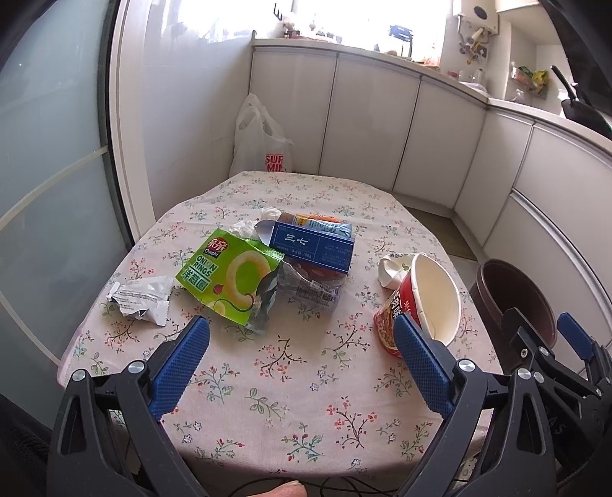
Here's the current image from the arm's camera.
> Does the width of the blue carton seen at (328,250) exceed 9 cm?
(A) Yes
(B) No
(B) No
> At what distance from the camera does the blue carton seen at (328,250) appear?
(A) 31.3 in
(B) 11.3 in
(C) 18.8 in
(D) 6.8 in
(B) 11.3 in
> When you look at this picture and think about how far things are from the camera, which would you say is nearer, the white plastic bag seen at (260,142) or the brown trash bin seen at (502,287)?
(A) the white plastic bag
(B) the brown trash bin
(B) the brown trash bin
